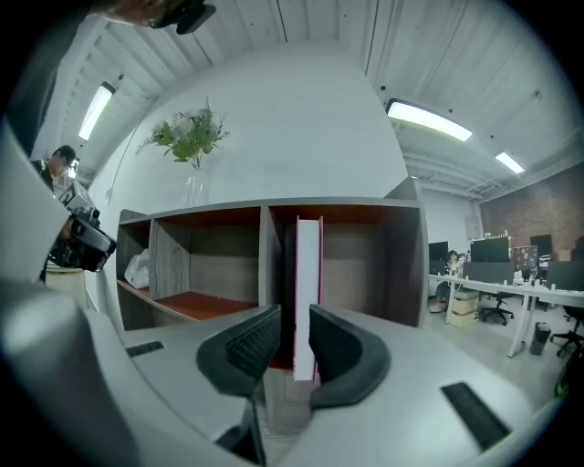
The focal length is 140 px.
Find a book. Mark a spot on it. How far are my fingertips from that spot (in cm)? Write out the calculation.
Where the fingertips would meet: at (284, 299), depth ≈ 10.7 cm
Book: at (306, 273), depth ≈ 16.5 cm
Ahead = object depth - fingertip depth = 16.5 - 10.7 = 5.8 cm
Right of the fingertips ≈ 2.3 cm
Down from the fingertips ≈ -0.6 cm
Straight-line distance = √(ahead² + right² + down²) = √(5.8² + 2.3² + (-0.6)²) = 6.3 cm
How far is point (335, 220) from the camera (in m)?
0.281
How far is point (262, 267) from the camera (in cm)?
19.6
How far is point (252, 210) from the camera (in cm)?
22.5
